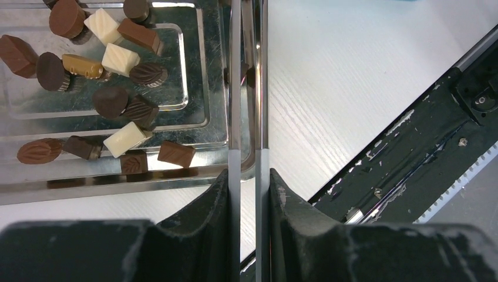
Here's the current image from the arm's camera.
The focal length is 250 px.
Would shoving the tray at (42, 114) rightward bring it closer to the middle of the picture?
yes
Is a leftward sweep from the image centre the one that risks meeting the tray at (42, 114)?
yes
